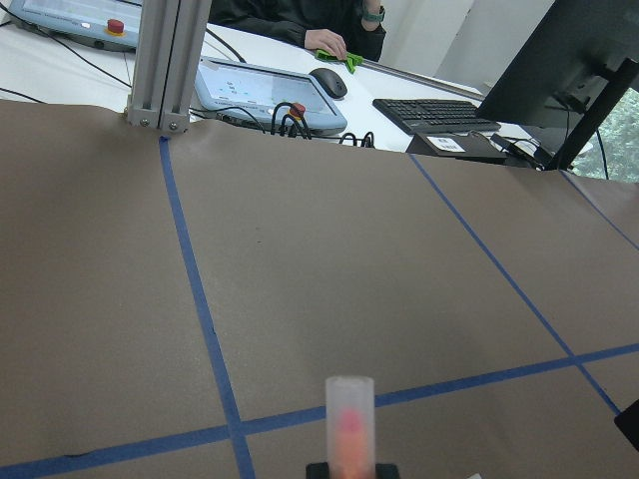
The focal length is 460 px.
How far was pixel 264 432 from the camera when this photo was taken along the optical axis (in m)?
0.325

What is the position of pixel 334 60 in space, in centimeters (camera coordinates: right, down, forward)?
(4.3, -50.5, 129.0)

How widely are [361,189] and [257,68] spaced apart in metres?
0.512

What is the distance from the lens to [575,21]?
2.734ft

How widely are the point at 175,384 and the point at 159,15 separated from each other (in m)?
0.356

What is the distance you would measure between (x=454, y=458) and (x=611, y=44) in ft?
3.088

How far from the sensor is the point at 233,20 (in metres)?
1.308

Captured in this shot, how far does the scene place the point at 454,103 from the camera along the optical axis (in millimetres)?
1367

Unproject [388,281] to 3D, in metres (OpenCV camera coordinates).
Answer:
(0.074, 0.043, 0.498)

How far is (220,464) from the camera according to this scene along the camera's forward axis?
298mm

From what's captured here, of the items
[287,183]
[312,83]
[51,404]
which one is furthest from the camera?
[312,83]

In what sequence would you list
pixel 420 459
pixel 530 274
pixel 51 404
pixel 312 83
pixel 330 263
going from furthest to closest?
1. pixel 312 83
2. pixel 530 274
3. pixel 330 263
4. pixel 420 459
5. pixel 51 404

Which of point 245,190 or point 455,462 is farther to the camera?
point 245,190

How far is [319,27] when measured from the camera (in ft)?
4.732

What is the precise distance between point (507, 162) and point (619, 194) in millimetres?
242

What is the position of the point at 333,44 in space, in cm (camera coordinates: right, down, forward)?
(3.9, -53.4, 125.5)

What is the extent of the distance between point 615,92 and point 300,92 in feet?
2.162

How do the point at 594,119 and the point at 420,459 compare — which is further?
the point at 594,119

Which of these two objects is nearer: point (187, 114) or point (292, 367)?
point (292, 367)

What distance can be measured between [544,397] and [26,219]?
501 mm

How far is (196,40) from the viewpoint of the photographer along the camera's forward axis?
0.491 meters

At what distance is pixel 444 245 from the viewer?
23.31 inches

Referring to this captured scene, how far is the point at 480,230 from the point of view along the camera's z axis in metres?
0.657
